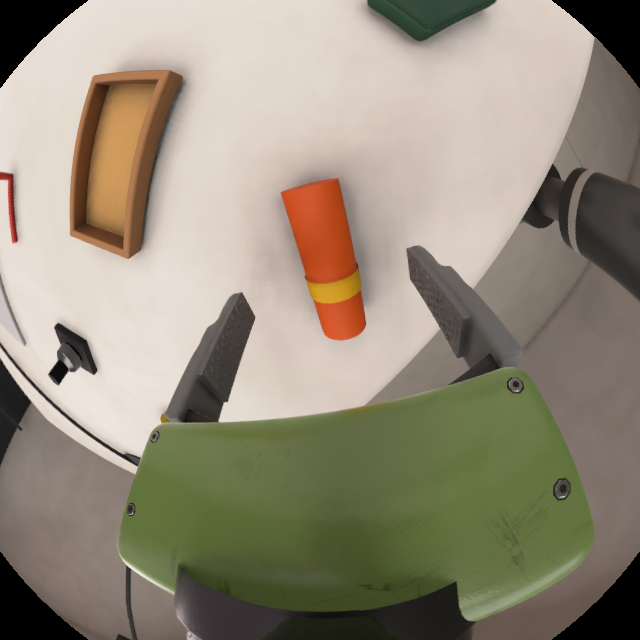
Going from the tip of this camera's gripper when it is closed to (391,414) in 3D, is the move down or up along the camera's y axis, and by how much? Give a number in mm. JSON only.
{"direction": "down", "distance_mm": 41}

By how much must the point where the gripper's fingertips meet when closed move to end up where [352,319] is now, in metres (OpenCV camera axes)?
(0.020, 0.022, 0.023)

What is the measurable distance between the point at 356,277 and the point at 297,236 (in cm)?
4.7

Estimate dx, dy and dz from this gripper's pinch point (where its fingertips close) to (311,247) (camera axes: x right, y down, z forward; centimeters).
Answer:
(-0.8, -2.1, -0.9)

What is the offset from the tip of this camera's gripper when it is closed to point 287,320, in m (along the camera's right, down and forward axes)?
(-0.032, 0.022, 0.067)

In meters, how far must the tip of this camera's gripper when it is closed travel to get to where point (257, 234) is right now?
0.067

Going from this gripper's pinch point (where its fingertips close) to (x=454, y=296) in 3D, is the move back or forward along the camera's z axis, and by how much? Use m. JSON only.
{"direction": "back", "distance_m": 0.061}

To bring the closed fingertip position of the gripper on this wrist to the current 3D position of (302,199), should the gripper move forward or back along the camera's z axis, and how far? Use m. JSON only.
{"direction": "back", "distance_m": 0.027}

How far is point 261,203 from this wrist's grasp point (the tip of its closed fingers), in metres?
0.074

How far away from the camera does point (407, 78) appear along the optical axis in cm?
9.1

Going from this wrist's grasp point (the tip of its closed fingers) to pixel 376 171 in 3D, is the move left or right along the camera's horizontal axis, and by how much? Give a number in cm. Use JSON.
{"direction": "right", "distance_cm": 3.5}

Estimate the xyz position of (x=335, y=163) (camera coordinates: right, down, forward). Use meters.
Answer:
(0.010, -0.103, 0.133)

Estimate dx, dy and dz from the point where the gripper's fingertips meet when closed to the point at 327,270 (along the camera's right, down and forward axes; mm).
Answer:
(1, -8, -1)

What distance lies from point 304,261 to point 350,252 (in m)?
0.030

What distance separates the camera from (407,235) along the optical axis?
0.163 m

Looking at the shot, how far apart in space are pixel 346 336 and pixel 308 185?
107mm

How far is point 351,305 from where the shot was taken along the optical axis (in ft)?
0.529

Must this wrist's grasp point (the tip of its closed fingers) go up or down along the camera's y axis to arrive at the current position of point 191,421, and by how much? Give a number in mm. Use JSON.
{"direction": "down", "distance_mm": 60}

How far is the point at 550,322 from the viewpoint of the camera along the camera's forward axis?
3.716 feet

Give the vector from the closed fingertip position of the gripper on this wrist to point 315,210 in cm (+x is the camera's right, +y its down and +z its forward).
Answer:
(-0.6, -3.8, -2.4)
